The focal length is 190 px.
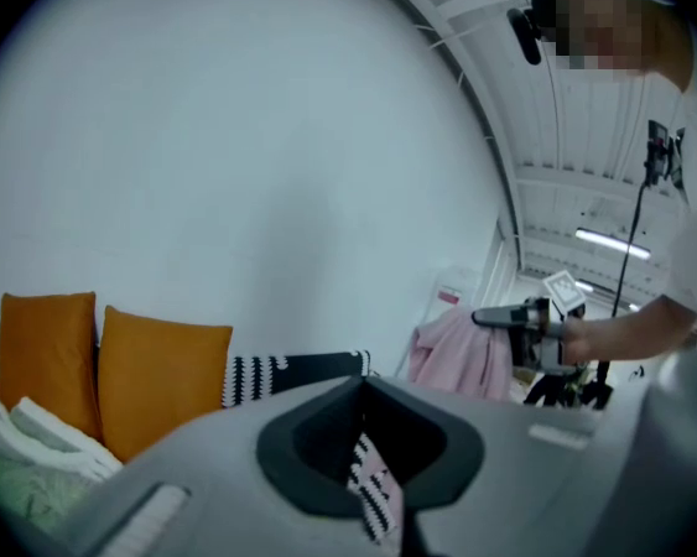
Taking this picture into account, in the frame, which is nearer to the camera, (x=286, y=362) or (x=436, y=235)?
(x=286, y=362)

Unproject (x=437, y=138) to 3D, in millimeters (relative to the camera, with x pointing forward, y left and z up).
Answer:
(1026, -593, 959)

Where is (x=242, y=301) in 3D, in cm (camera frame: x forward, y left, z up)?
(64.7, 40.1, -8.4)

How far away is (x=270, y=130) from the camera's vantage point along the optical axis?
539mm

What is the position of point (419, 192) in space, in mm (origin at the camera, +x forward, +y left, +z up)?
(1046, -427, 529)

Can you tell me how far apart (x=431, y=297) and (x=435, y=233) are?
1.661 feet

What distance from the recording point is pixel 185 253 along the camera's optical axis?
1.624ft

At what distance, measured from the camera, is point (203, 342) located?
507mm

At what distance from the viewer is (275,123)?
538 mm

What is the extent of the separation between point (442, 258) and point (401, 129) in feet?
3.15

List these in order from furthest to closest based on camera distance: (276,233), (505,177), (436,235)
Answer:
(505,177), (436,235), (276,233)

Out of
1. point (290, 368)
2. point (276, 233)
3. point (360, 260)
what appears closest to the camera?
point (276, 233)

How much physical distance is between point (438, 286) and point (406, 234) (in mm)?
566

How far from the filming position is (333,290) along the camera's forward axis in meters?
0.88

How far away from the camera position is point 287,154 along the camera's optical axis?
601 millimetres

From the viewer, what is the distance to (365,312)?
3.399 feet

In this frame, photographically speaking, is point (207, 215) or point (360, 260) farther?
point (360, 260)

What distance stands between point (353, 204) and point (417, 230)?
515 mm

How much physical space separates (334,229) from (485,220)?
1.98 m

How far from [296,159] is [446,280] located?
1.26 metres

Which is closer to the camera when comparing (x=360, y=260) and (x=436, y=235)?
(x=360, y=260)

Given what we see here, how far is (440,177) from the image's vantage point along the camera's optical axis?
1.13 m

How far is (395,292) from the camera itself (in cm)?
114.4
